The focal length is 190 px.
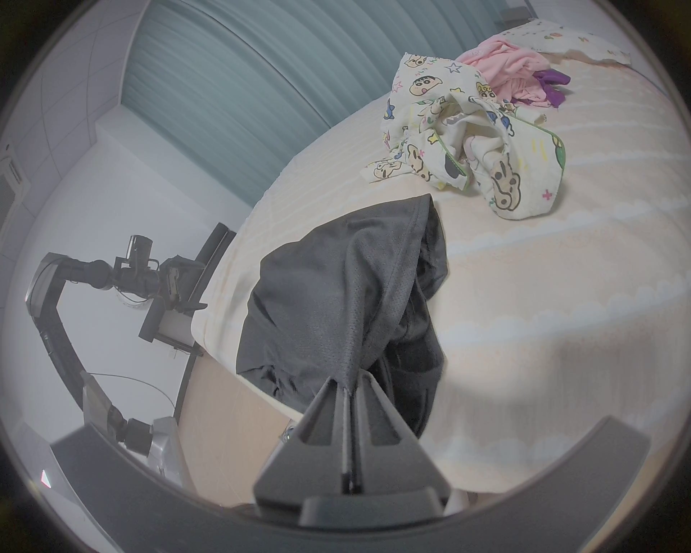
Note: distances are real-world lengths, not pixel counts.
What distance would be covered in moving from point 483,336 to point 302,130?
6.369ft

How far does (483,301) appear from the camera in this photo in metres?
0.114

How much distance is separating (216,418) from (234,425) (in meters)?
0.316

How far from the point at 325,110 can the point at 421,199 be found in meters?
1.663

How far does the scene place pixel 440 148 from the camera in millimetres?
154

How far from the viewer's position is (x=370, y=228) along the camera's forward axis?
0.188m

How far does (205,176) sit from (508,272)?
9.605 feet

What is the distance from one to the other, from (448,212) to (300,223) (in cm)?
31.5

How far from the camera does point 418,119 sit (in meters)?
0.186

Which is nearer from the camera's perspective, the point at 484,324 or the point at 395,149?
the point at 484,324

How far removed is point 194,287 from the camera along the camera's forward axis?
177.9 centimetres

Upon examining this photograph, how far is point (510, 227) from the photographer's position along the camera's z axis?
4.83 inches

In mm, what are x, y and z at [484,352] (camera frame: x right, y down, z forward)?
(91, 48, 98)

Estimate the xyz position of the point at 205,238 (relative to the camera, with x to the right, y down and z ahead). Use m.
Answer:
(-1.738, -0.487, 1.962)

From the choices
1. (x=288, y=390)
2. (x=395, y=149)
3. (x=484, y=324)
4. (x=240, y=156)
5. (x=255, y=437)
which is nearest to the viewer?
(x=484, y=324)

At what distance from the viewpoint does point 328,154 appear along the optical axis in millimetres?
627

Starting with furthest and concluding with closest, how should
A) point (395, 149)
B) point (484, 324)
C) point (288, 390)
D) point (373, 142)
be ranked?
1. point (373, 142)
2. point (395, 149)
3. point (288, 390)
4. point (484, 324)

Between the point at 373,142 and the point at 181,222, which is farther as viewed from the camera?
the point at 181,222

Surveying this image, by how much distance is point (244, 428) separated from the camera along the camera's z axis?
80.4cm

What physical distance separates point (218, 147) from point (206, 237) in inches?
42.81

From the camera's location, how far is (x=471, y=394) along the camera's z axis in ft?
0.298

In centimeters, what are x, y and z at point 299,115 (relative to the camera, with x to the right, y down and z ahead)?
(-39.3, -139.6, 126.6)

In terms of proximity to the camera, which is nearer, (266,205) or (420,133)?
(420,133)
